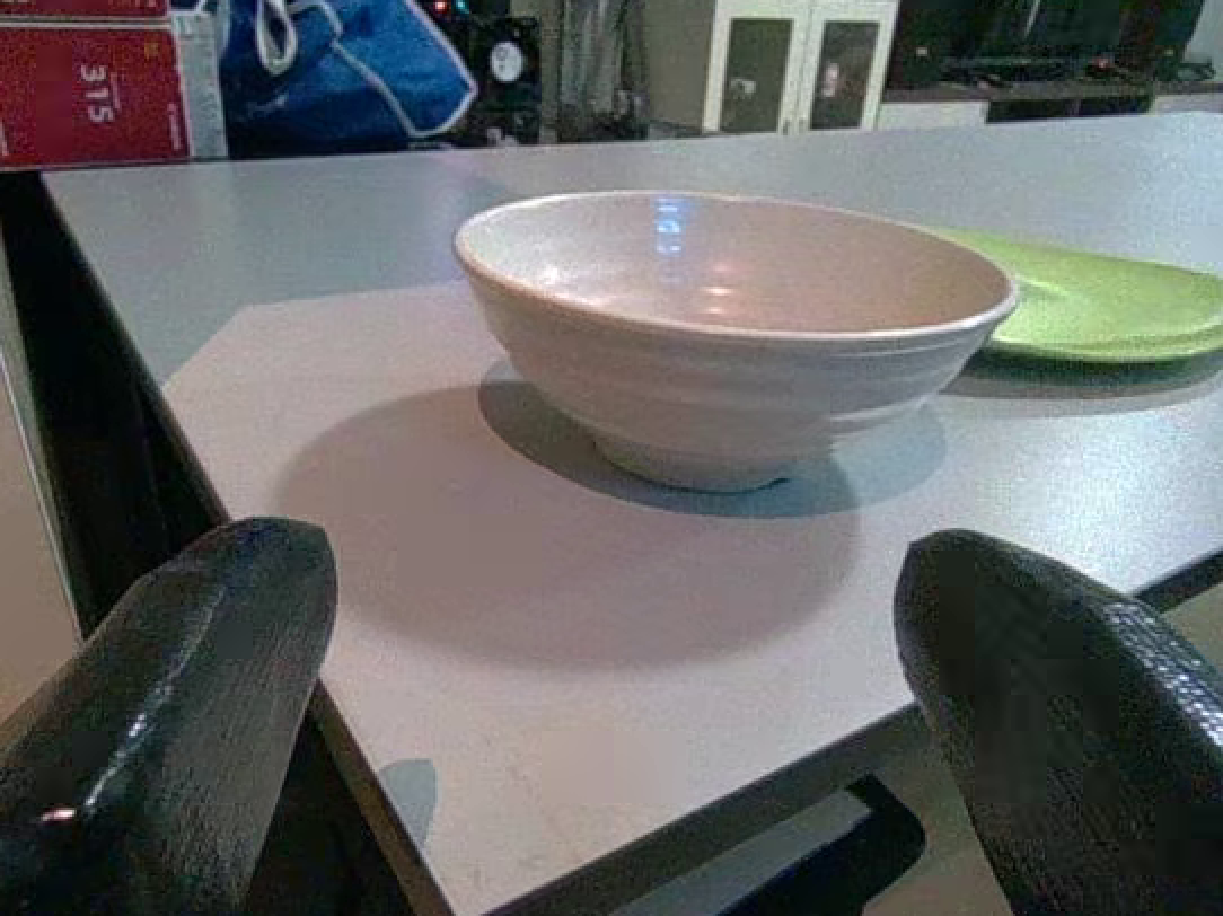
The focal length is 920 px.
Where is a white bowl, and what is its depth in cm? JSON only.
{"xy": [738, 341], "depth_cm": 20.6}
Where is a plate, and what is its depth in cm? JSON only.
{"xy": [1090, 307], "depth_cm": 46.5}
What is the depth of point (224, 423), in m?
0.319
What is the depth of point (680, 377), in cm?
21.8
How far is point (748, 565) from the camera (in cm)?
25.1
